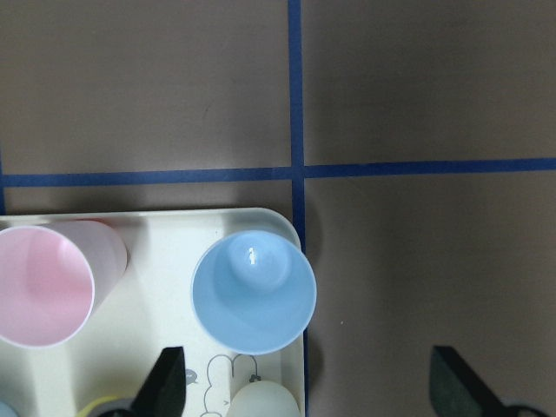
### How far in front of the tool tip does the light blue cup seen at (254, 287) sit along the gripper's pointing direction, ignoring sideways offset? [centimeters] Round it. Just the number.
16

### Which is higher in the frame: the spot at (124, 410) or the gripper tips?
the gripper tips

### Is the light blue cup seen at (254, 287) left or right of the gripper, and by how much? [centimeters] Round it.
left by 3

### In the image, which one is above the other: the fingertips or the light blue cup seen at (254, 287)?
the light blue cup seen at (254, 287)

